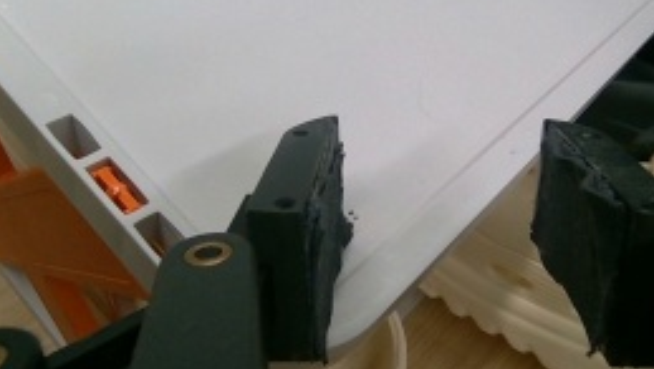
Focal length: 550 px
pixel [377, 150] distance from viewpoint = 12.2 cm
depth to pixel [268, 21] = 14.0 cm
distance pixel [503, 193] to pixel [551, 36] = 7.2 cm
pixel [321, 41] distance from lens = 14.1 cm
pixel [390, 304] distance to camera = 10.0 cm
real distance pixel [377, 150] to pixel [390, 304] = 3.7 cm
